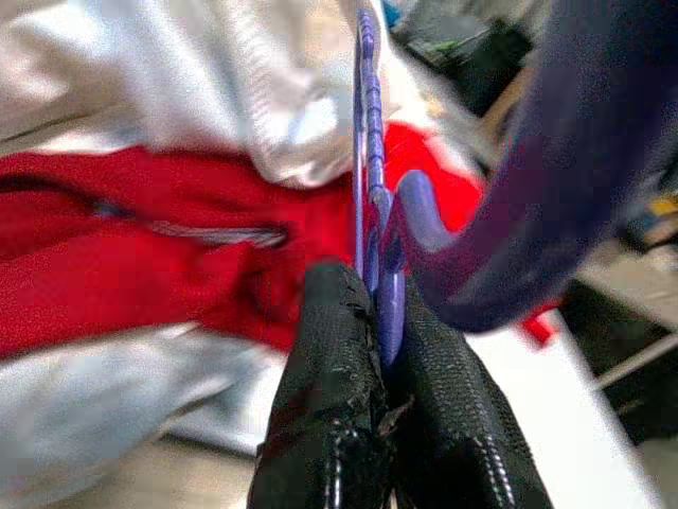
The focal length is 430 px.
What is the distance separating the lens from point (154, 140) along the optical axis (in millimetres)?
201

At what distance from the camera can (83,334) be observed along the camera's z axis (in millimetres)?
155

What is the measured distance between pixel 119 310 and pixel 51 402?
0.135 ft

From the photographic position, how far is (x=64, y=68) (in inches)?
6.99

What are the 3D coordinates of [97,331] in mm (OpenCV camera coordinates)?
(-89, 30, 158)

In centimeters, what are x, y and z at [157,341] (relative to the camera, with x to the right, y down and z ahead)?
(-7.4, 3.7, 17.4)

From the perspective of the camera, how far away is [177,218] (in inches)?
7.67

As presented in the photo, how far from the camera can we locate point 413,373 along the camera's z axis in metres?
0.063

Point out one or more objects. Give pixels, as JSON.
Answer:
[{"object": "thin purple plastic hanger", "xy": [373, 202]}]

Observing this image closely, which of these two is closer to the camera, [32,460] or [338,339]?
[338,339]

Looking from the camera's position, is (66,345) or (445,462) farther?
(66,345)

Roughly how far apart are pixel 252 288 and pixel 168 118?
0.282ft

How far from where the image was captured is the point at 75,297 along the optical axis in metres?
0.157

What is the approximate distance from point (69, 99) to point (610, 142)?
8.35 inches

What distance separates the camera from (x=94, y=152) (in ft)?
0.648

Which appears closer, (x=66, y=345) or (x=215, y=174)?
(x=66, y=345)

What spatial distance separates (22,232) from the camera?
16.6 cm
